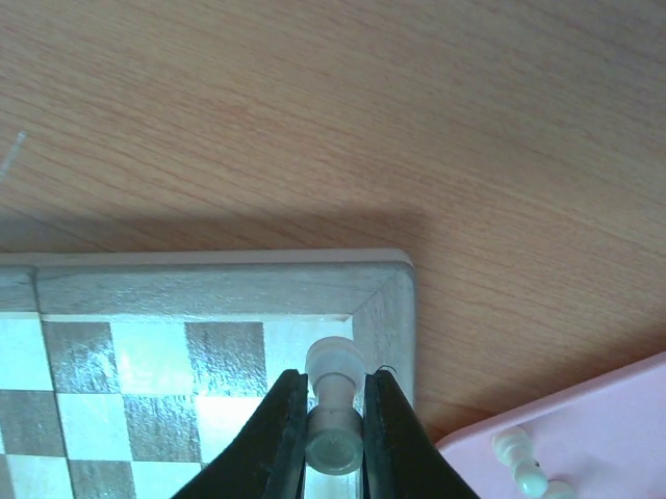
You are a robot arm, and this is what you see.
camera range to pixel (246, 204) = 17cm
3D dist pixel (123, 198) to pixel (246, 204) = 5cm
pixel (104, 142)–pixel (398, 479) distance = 17cm
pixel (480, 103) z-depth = 15cm
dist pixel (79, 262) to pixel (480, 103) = 16cm
